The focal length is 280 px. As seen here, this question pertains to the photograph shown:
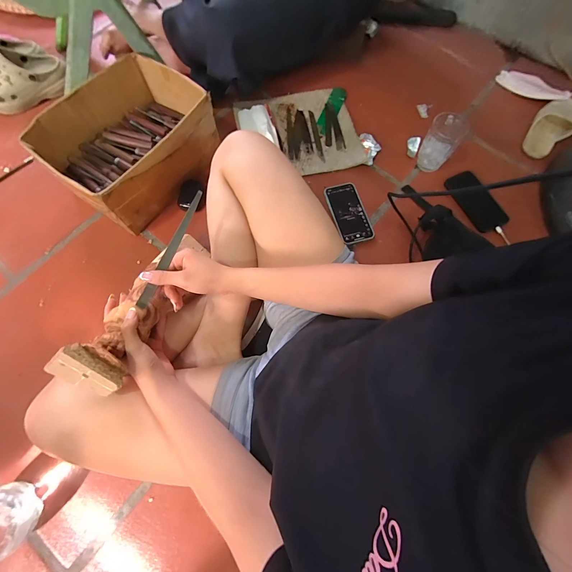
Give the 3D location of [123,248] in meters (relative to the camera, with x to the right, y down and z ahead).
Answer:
(-0.377, -0.086, 0.653)

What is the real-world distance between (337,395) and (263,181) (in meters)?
0.359

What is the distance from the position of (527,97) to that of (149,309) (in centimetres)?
120.6

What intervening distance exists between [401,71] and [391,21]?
0.648ft

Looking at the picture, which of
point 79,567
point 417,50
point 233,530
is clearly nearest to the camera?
point 233,530

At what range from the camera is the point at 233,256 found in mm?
499

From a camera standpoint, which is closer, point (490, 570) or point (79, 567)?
point (490, 570)

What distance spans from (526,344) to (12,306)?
0.852 meters

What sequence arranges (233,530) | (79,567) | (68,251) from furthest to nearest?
1. (68,251)
2. (79,567)
3. (233,530)

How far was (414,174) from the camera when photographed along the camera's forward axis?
2.425ft

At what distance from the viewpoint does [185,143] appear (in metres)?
0.617

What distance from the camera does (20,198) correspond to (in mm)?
680

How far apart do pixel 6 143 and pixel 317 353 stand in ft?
3.303

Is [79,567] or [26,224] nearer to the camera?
[79,567]

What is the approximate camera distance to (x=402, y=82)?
2.953ft

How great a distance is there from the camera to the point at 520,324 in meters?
0.198

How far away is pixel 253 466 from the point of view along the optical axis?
14.14 inches

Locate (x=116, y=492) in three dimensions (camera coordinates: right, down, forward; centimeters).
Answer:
(-30.8, 37.5, 51.2)

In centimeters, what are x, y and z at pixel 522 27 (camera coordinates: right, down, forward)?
(75.0, -81.9, 89.2)

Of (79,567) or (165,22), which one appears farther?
(165,22)

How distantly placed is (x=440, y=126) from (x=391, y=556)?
2.587 feet

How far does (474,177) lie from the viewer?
2.388 feet

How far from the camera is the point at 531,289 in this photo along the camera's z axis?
0.203 metres
